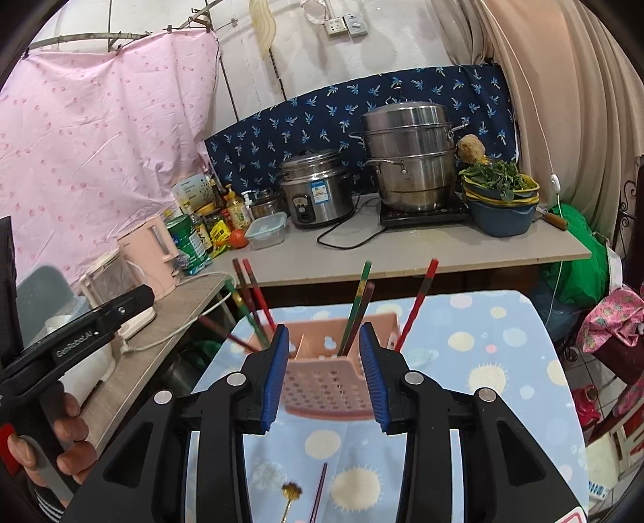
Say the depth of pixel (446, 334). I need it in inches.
15.5 in
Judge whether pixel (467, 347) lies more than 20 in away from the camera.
no
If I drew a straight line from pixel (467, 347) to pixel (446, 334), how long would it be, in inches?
2.0 in
